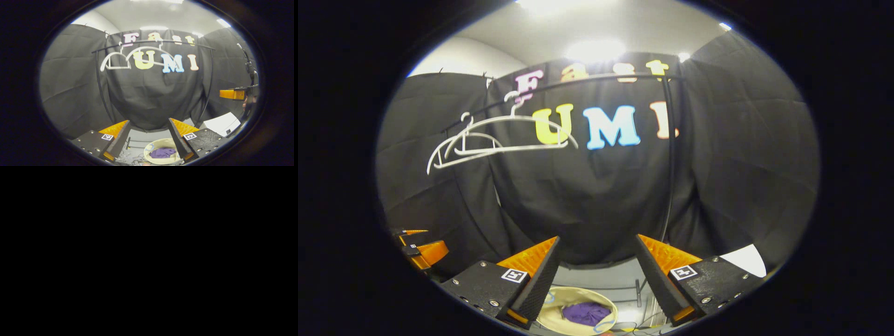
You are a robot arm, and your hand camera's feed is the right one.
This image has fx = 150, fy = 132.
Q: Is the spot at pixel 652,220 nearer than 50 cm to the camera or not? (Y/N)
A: N
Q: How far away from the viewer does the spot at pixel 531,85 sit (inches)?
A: That's 36.9 in.
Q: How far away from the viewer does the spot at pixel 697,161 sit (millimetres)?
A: The camera is 824 mm from the spot at pixel 697,161.
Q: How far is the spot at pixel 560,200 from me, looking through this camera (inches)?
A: Roughly 39.2 in.
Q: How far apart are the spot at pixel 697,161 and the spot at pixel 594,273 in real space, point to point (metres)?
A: Roughly 1.321 m in a straight line.
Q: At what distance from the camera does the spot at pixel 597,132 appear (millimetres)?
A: About 919 mm from the camera.
